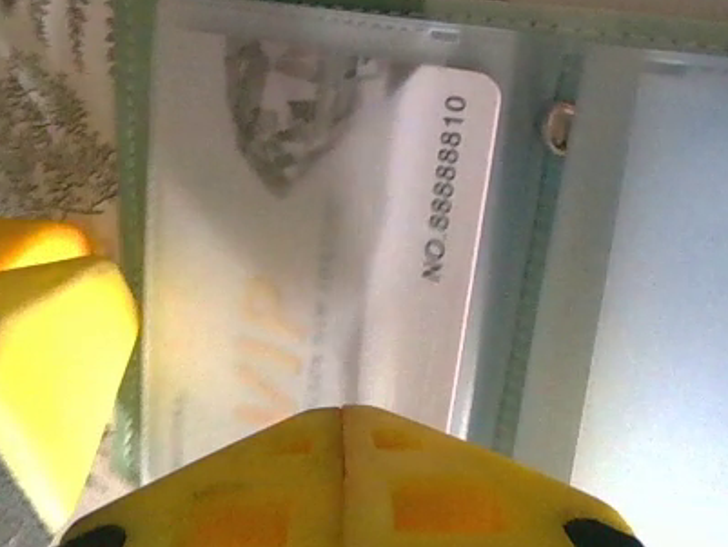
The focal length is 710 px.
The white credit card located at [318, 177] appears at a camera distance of 11.2 centimetres.
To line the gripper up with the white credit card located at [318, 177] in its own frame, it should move 0.3 centimetres left and 2.4 centimetres up.
